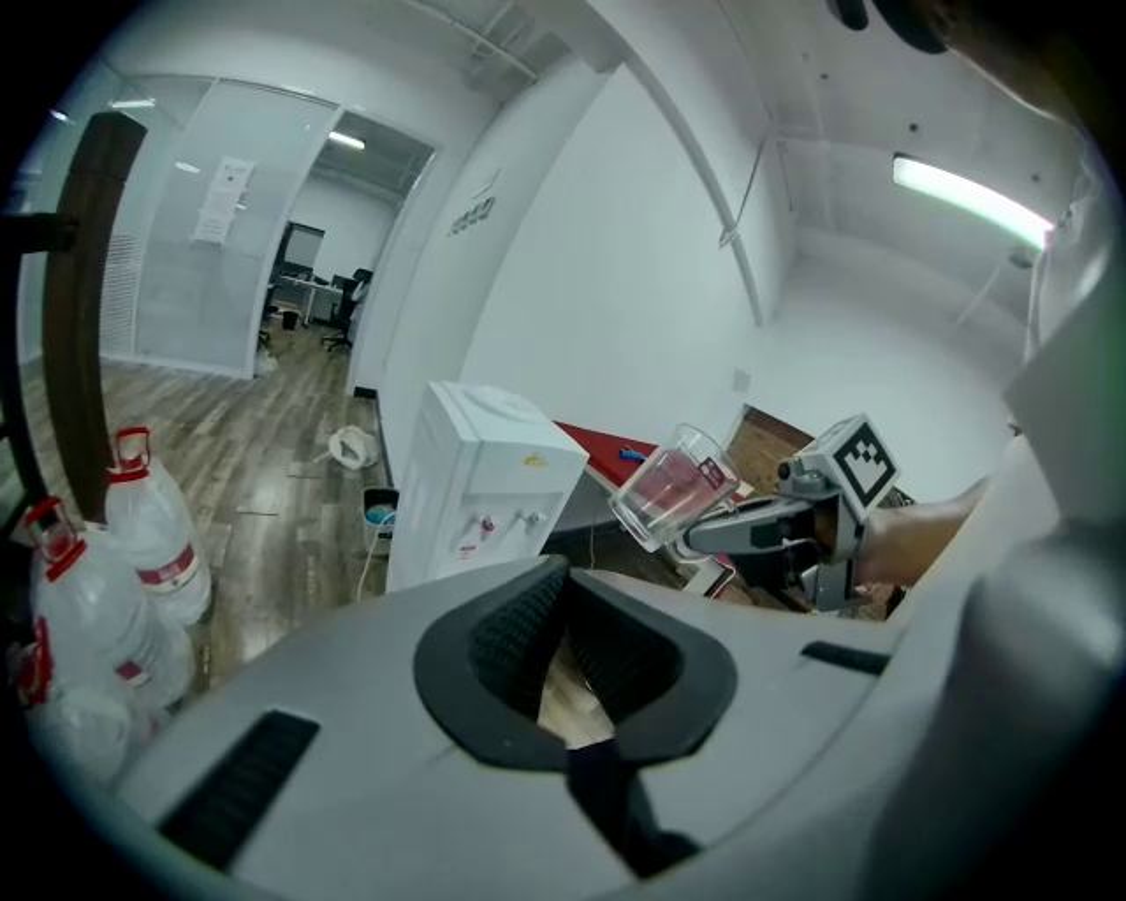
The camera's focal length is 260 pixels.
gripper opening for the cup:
6.9 cm
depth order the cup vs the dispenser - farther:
the dispenser
